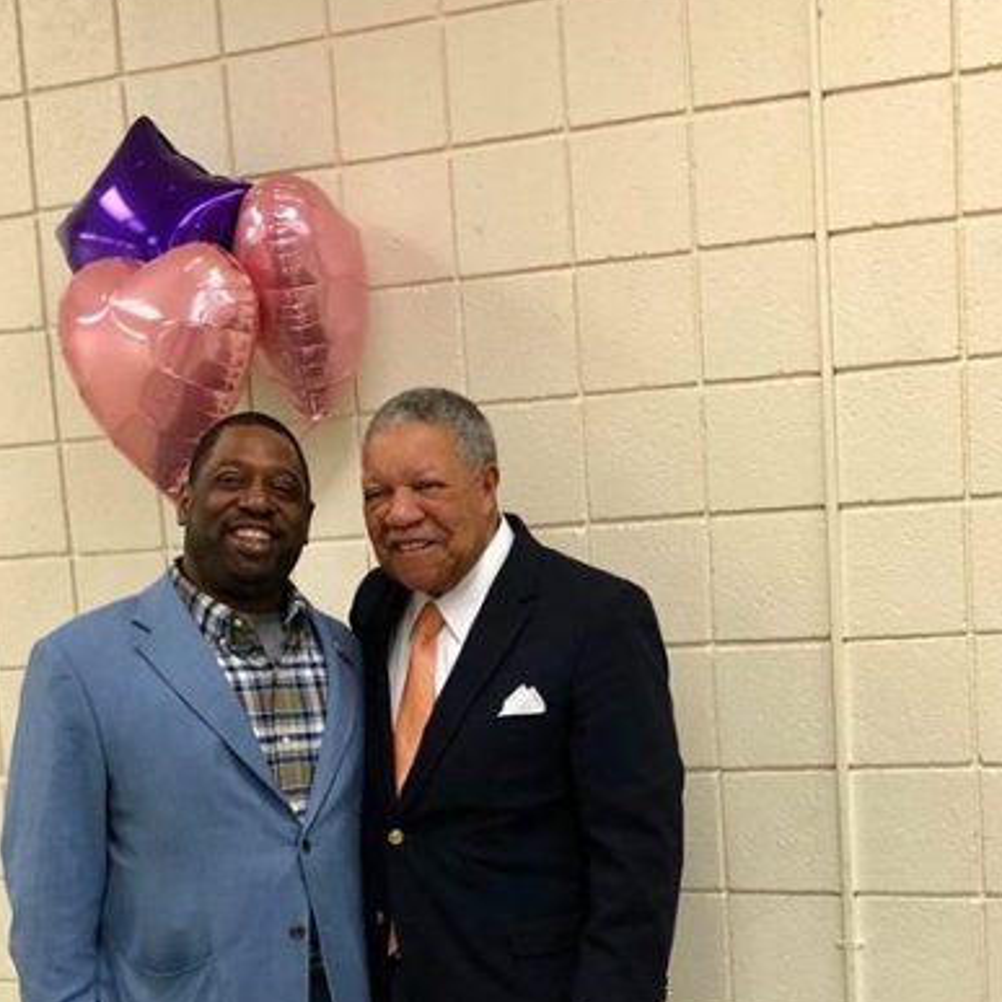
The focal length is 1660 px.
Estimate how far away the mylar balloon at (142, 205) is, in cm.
242.0
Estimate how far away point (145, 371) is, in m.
2.322
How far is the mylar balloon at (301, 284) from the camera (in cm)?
236.3
